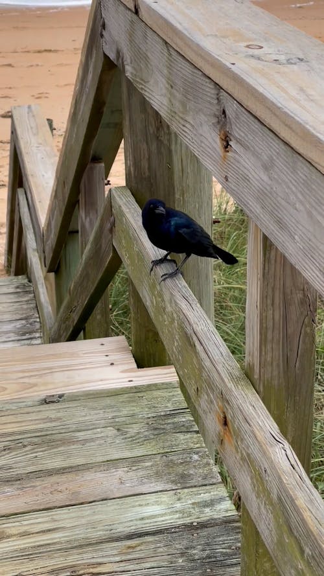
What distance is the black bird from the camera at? 2.4 metres
